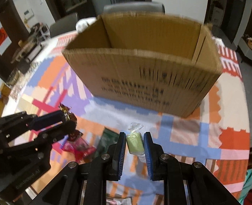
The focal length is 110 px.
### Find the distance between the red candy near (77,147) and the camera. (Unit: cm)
20.1

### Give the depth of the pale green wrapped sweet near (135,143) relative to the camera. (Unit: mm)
110

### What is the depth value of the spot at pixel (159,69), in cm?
11.5

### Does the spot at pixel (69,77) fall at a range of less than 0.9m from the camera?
Yes.

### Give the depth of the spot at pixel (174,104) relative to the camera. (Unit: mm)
174

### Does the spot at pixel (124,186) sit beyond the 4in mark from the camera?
Yes.

